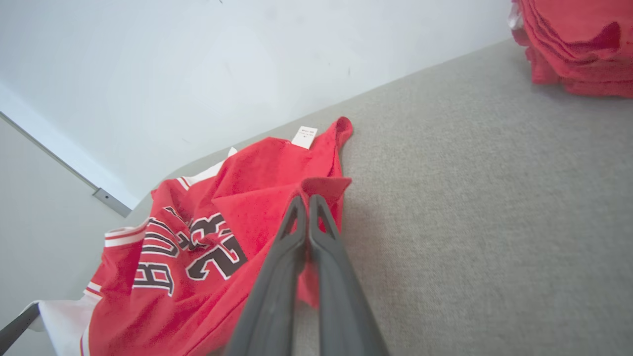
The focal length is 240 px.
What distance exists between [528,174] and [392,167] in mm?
96

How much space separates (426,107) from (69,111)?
116.4 cm

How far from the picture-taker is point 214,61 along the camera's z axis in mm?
593

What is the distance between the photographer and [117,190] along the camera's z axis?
1084 mm

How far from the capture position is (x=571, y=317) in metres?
0.107

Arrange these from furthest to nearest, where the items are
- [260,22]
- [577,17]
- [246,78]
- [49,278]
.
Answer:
1. [49,278]
2. [246,78]
3. [260,22]
4. [577,17]

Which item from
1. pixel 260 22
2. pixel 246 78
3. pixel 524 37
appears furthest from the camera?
pixel 246 78

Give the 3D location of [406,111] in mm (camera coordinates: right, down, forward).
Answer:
(102, -97, 276)

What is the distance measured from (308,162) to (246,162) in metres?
0.073

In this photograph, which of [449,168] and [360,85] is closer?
[449,168]

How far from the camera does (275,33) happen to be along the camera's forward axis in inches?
20.43

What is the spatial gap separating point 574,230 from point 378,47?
485mm

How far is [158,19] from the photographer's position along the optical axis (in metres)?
0.558

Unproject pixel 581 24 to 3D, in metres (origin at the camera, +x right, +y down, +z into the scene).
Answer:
(0.203, -0.132, 0.171)

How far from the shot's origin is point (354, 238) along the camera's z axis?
0.619 ft

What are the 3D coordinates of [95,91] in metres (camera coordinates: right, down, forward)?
(-0.702, -0.334, 0.746)

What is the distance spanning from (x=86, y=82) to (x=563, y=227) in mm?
1112

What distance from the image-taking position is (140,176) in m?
0.971

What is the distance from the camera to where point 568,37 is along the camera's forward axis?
166 millimetres

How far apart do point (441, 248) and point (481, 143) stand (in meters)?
0.100

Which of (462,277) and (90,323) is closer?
(462,277)

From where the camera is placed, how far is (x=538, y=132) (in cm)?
17.5

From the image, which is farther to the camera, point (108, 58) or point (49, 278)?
point (49, 278)
